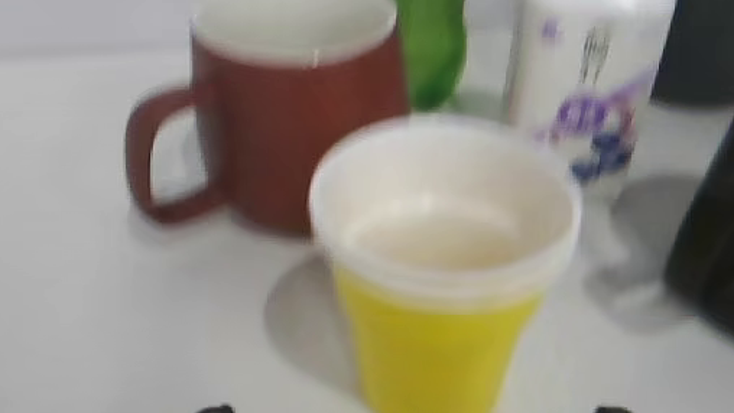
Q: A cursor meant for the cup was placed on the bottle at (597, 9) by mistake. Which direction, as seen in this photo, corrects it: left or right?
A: Left.
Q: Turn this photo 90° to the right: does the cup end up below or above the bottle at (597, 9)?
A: Above.
